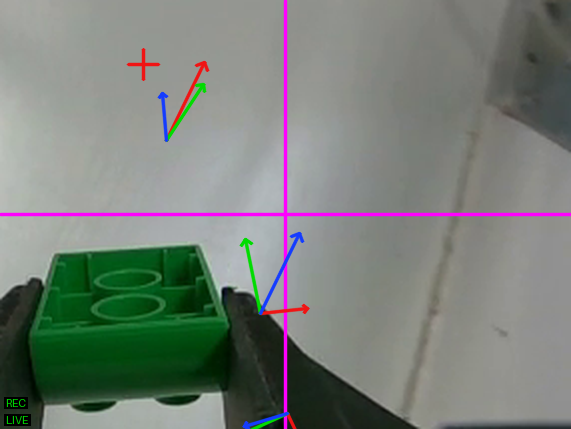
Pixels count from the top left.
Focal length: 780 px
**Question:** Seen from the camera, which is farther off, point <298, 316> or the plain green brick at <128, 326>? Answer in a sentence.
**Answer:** Seen from the camera, of point <298, 316> and the plain green brick at <128, 326> the further one is point <298, 316>.

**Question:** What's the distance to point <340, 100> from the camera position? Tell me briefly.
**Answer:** The depth of point <340, 100> is 41.4 cm.

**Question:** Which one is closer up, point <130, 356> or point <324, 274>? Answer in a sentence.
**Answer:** Of point <130, 356> and point <324, 274>, nearest the camera position is point <130, 356>.

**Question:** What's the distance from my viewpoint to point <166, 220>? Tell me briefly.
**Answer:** Measured from the camera, point <166, 220> is 35.3 cm away.

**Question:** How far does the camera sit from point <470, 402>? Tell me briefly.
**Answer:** From the lens, point <470, 402> is about 41.1 cm away.

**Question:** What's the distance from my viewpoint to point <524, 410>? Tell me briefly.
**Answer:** The camera depth at point <524, 410> is 42.6 cm.

